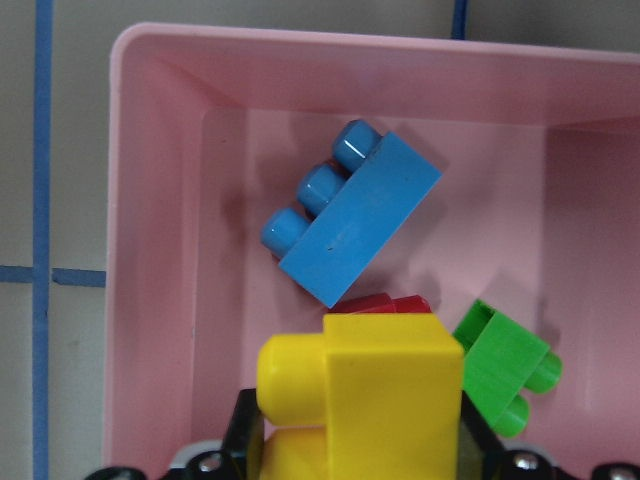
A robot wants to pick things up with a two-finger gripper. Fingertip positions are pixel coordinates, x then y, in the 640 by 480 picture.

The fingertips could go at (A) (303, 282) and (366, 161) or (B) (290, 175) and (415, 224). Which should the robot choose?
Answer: B

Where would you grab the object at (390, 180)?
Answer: [[273, 191], [409, 231]]

